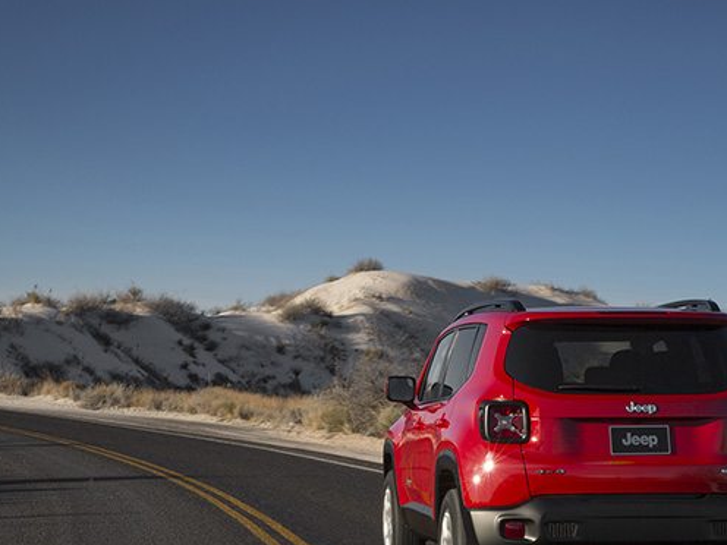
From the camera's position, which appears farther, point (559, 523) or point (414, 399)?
point (414, 399)

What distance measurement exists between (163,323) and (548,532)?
67013mm

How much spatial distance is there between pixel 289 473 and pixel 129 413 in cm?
1960

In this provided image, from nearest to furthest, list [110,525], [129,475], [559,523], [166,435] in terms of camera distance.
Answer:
[559,523] → [110,525] → [129,475] → [166,435]

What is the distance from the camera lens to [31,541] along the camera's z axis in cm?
989

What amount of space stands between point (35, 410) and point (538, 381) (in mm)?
30312

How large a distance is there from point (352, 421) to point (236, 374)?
135ft

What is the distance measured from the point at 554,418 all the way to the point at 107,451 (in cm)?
1486

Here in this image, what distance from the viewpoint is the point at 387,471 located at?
30.2 feet

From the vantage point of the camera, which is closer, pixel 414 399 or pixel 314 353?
pixel 414 399

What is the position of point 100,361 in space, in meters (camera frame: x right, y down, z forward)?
(-15.66, 5.31, 62.96)

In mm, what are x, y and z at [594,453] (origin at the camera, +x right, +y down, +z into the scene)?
(1361, 1069, 6196)

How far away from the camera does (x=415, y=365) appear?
29487 millimetres

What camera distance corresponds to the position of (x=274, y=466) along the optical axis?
1746 cm

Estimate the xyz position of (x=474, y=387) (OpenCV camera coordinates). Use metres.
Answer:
(0.71, 0.74, 6.72)

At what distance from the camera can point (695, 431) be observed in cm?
626

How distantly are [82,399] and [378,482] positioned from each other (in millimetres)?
26056

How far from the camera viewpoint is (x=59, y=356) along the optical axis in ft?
204

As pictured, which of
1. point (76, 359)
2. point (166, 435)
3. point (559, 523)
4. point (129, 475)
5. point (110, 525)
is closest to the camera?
point (559, 523)

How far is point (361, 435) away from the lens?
25.0 metres

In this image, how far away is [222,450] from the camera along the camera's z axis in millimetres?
20614

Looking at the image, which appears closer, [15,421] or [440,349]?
[440,349]

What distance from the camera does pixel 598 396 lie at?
630 centimetres
